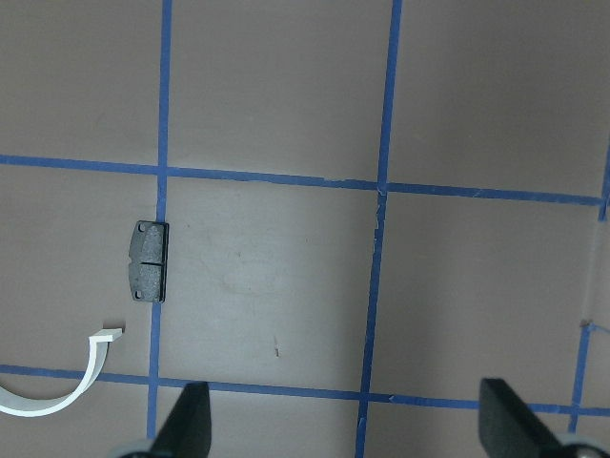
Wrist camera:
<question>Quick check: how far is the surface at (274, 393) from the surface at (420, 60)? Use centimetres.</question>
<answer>40.2</answer>
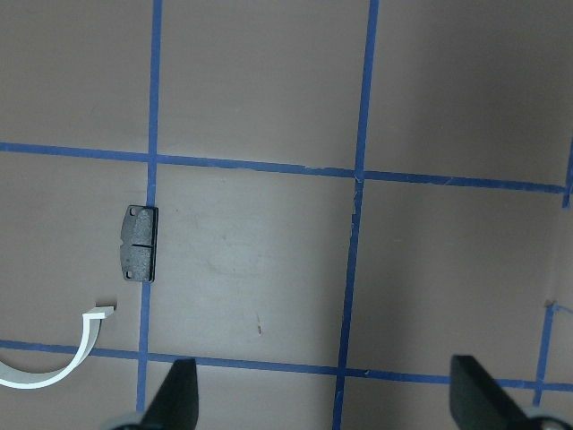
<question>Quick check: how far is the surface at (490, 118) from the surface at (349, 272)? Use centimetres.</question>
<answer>23.9</answer>
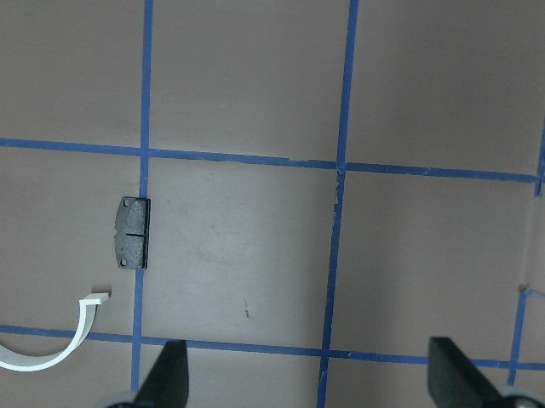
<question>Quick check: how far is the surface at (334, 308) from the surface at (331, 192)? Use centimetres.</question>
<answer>14.7</answer>
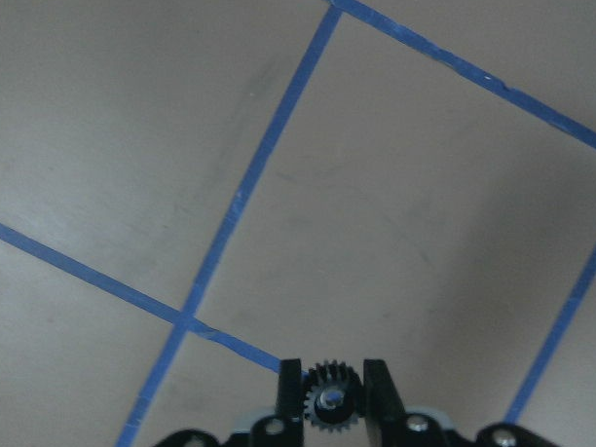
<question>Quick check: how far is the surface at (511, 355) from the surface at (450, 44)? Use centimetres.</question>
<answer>22.1</answer>
